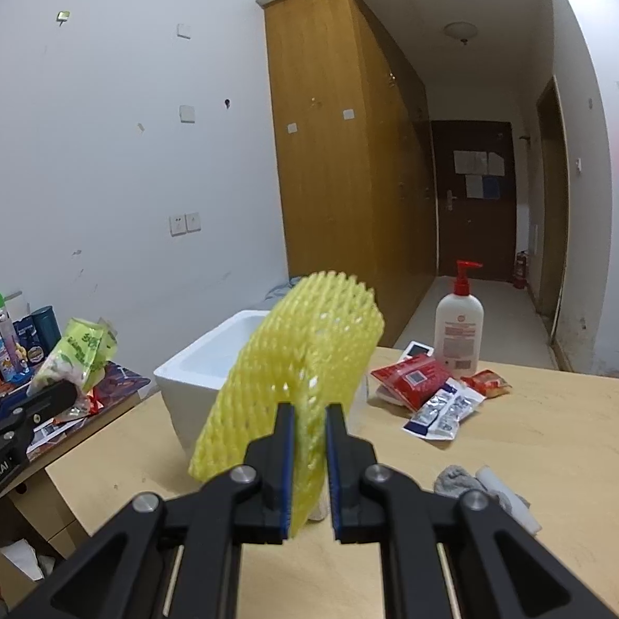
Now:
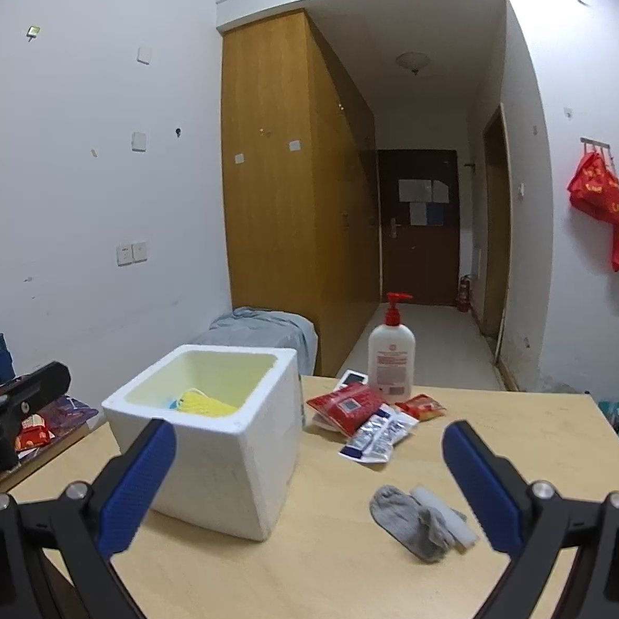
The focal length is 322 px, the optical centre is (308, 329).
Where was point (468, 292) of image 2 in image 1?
[524, 268]
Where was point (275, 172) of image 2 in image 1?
[330, 141]
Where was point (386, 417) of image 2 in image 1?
[453, 392]
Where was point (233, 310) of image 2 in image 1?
[289, 279]
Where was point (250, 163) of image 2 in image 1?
[303, 133]
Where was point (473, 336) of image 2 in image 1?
[529, 314]
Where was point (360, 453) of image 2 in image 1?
[426, 430]
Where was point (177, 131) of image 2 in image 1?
[226, 102]
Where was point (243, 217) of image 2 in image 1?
[298, 186]
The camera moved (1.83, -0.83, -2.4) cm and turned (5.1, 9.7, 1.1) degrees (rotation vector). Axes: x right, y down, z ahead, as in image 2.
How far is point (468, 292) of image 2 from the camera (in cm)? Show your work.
Match in image 1: (524, 268)
Lens distortion: too large to triangulate
Estimated depth ~ 365.1 cm
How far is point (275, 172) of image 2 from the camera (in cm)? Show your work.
Match in image 1: (330, 141)
Lens distortion: too large to triangulate
Estimated depth ~ 167.2 cm
